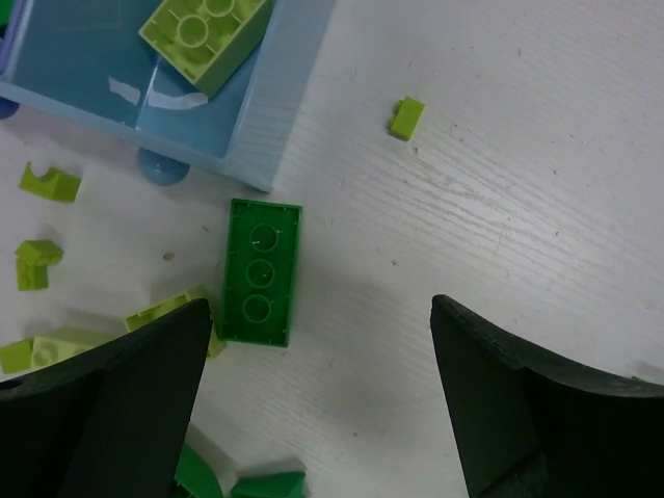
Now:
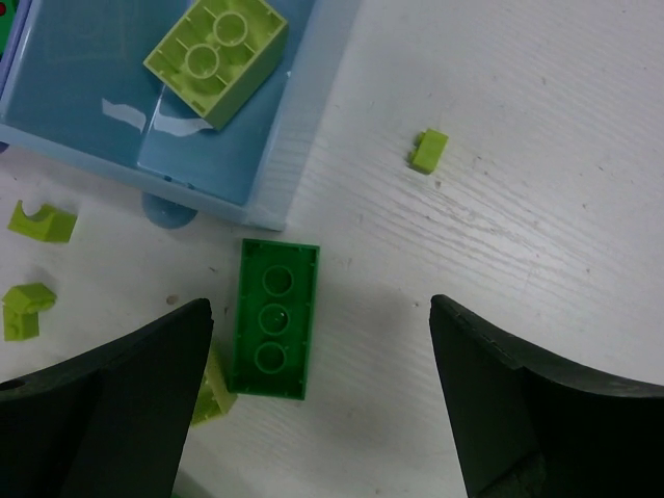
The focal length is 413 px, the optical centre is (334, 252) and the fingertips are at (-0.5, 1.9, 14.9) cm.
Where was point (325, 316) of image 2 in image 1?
[307, 270]
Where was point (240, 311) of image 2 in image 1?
[229, 265]
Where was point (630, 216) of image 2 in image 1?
[598, 182]
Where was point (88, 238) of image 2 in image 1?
[92, 199]
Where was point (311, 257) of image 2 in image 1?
[294, 216]
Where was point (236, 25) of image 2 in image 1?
out of view
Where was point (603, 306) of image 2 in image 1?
[570, 267]
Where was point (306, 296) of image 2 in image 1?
[289, 253]
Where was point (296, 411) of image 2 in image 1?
[280, 358]
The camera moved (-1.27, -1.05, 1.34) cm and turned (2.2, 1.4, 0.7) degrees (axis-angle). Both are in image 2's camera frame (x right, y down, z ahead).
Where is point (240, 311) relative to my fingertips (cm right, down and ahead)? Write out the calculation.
In image 1: (229, 265)
Lens distortion: small
With the camera's turn undone = (229, 265) rotated by (-2.2, -1.4, -0.7) degrees = (218, 282)
Shift in y = 282 - 311 = -29 px
Pixels from centre = 282 - 252 = 30 px
Depth = (focal length * move down - pixels from centre * move ahead) / shift = (413 * (-1.05) - 30 * 1.34) / (-29) = (-433.65 - 40.2) / (-29) = -473.85 / (-29) = 16.3 cm
Right of the camera = (x - centre x) * depth / focal length = (240 - 334) * 16.3 / 413 = -3.7 cm
Down from the camera = (y - centre y) * depth / focal length = (311 - 252) * 16.3 / 413 = 2.3 cm
Offset = (right, down, depth) - fingertips = (-3.7, 2.3, 16.3) - (-0.5, 1.9, 14.9) = (-3.2, 0.4, 1.4) cm
Between the fingers? maybe
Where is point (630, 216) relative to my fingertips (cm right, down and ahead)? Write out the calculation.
In image 1: (598, 182)
Lens distortion: small
With the camera's turn undone = (598, 182) rotated by (-2.2, -1.4, -0.7) degrees = (582, 196)
Shift in x = 582 - 630 = -48 px
Pixels from centre = 582 - 334 = 248 px
Depth = (focal length * move right - pixels from centre * move ahead) / shift = (413 * (-1.27) - 248 * 1.34) / (-48) = (-524.51 - 332.32) / (-48) = -856.83 / (-48) = 17.9 cm
Right of the camera: about 13.0 cm
Down from the camera: about -1.6 cm
Offset = (right, down, depth) - fingertips = (13.0, -1.6, 17.9) - (-0.5, 1.9, 14.9) = (13.5, -3.5, 3.0) cm
Between the fingers? no
